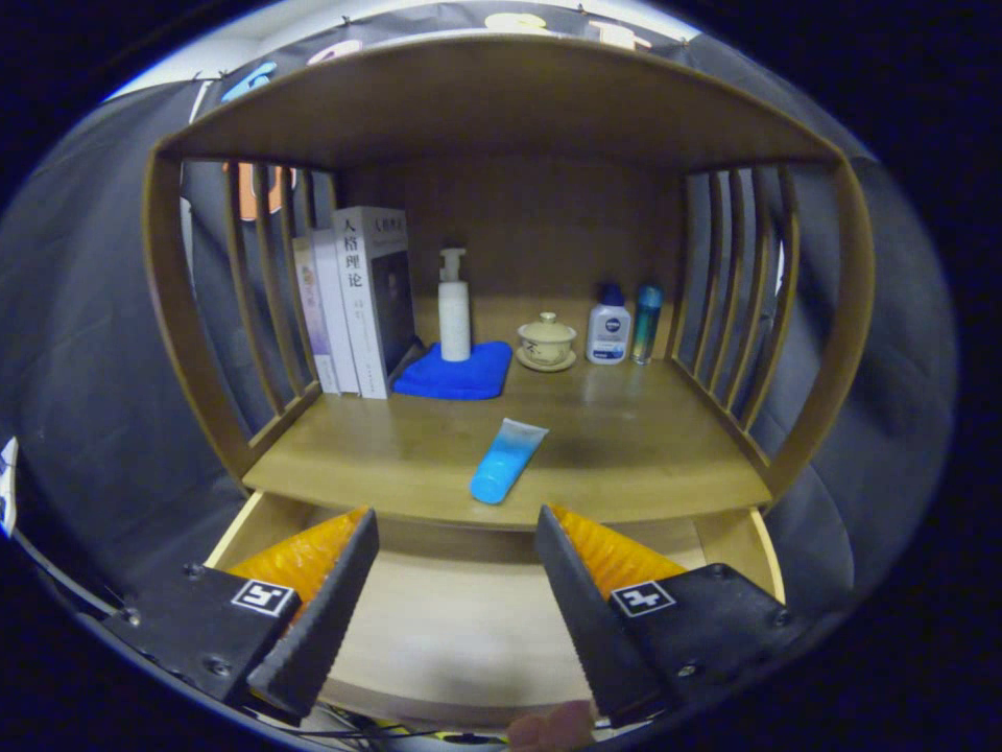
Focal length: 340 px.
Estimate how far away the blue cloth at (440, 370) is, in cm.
45.0
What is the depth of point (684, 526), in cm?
30.6
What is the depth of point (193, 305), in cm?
20.6
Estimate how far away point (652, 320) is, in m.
0.45
